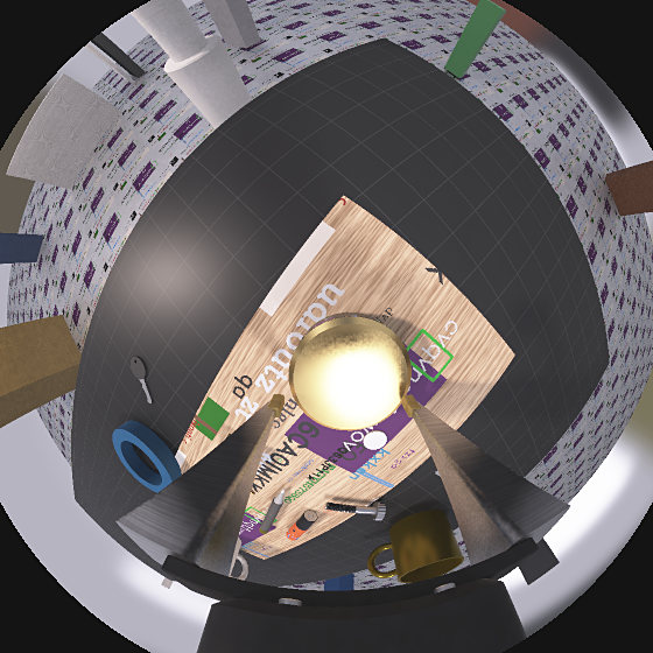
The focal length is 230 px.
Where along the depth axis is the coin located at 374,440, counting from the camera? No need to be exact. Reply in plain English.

Somewhere near 192 mm.

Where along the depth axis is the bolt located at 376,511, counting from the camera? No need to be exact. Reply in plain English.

Somewhere near 195 mm.

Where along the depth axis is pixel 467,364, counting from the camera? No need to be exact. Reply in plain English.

Somewhere near 179 mm.

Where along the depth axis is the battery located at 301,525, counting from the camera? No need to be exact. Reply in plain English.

Somewhere near 202 mm.

